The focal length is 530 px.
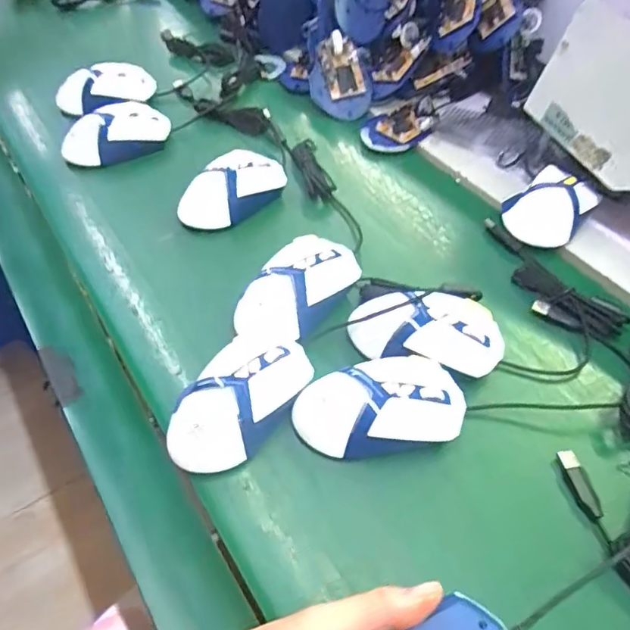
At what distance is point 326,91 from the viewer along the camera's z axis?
0.71 meters

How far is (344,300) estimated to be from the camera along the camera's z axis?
1.600 feet

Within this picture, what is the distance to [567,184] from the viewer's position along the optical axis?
54.6 centimetres

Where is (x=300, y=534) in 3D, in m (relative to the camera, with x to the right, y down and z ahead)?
(-0.010, 0.144, 0.349)

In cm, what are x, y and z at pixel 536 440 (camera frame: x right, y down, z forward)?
(16.8, 9.5, 40.1)

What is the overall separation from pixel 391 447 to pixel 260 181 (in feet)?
1.08

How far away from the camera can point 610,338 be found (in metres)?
0.46

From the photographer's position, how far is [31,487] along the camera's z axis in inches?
45.85

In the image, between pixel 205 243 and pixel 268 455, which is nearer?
pixel 268 455

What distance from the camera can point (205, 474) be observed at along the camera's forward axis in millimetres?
370

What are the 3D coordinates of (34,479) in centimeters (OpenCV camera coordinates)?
(-62.1, 36.5, 117.3)

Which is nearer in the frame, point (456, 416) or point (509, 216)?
point (456, 416)

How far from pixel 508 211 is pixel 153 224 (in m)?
0.38

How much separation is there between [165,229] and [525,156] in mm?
433

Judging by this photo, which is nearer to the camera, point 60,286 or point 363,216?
point 60,286

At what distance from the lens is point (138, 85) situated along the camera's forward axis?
0.73 m

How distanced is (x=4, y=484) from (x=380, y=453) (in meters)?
1.12

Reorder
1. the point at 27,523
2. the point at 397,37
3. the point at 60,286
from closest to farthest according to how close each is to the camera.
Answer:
1. the point at 60,286
2. the point at 397,37
3. the point at 27,523

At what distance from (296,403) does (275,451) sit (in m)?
0.04

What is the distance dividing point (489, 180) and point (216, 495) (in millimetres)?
469

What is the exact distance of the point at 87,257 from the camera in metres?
0.52

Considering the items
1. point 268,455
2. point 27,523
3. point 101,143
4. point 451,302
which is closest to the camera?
point 268,455

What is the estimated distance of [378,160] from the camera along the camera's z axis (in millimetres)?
641
